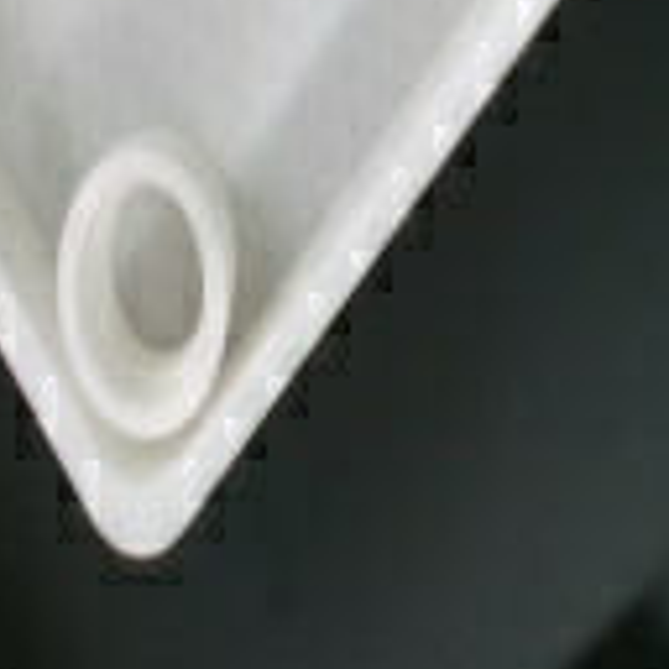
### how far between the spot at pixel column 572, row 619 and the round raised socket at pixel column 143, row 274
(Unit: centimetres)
Around 11.3 cm

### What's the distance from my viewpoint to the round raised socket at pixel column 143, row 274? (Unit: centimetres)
Around 18.7 cm

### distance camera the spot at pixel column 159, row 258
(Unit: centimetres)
Around 18.7 cm

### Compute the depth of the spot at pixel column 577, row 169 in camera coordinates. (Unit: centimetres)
Around 19.0 cm

